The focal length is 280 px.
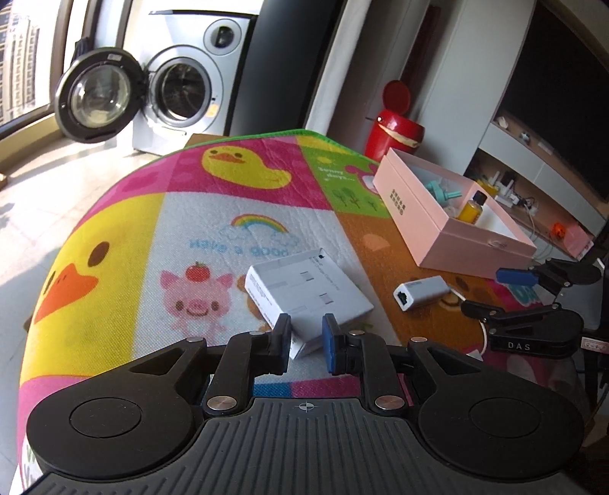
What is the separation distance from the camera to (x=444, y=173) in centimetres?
43.6

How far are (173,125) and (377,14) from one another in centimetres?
117.8

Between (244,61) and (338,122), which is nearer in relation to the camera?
(244,61)

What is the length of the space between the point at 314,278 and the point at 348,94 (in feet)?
4.54

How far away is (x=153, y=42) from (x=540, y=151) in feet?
8.46

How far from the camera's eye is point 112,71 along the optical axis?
3.083ft

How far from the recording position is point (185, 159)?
33.6 cm

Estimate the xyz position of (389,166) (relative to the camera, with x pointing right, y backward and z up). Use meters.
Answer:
(0.121, -0.392, 0.123)

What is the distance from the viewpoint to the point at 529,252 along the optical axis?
0.31 meters

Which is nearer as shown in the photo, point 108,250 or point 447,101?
point 108,250

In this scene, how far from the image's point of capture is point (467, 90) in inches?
50.91

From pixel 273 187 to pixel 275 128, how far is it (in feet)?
3.36

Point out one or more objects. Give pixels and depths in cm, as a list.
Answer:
- red bin (396,130): 116.8 cm
- washing machine (179,91): 123.6 cm
- open pink box (449,225): 26.7 cm
- white box (310,295): 18.8 cm
- grey adapter (421,291): 23.4 cm
- TV shelf (533,168): 147.3 cm

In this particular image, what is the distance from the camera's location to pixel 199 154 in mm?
356

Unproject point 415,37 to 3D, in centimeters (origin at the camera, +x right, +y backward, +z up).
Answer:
(57.7, -111.3, 113.4)

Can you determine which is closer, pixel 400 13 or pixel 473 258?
pixel 473 258

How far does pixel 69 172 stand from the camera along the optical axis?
3.523 feet

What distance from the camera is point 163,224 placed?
9.19 inches
